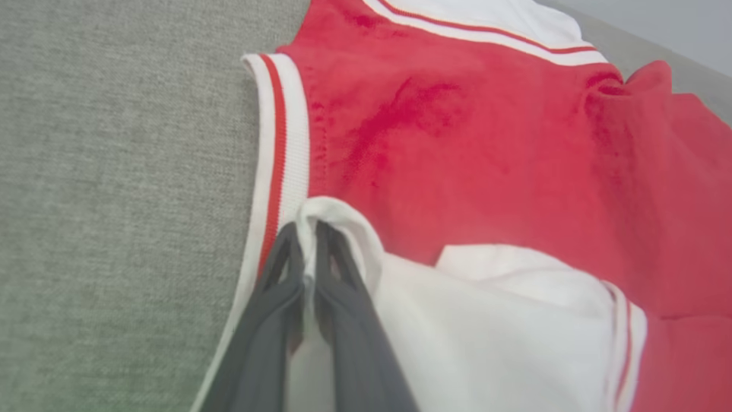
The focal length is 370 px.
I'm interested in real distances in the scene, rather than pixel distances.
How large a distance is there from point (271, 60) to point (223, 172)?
0.042 meters

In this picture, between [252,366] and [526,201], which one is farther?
[526,201]

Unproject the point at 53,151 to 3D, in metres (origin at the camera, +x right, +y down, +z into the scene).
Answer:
(-0.089, -0.016, 0.097)

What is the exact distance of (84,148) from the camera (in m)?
0.101

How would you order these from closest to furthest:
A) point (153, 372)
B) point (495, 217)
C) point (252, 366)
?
point (252, 366)
point (153, 372)
point (495, 217)

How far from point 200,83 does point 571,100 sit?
0.585 ft

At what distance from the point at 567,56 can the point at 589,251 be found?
0.113m

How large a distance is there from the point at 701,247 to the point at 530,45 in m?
0.128

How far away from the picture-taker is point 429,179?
13.6 centimetres

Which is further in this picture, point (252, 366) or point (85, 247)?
point (85, 247)

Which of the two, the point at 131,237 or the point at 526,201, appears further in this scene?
the point at 526,201

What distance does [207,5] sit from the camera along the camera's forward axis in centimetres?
14.9

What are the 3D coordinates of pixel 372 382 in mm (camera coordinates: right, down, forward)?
(1, 29, 63)

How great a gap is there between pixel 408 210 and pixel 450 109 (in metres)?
0.054

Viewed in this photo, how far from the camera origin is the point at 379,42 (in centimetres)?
16.3

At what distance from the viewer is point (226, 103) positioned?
127 millimetres

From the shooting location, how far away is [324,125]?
0.124 meters

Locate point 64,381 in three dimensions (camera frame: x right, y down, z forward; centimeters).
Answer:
(-6.8, 4.0, 7.7)

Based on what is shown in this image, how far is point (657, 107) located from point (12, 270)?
0.889ft

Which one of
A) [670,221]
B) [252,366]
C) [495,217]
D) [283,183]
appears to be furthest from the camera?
[670,221]

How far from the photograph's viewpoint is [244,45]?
14.4 cm

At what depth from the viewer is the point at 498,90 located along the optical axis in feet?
0.559

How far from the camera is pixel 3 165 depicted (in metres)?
0.091
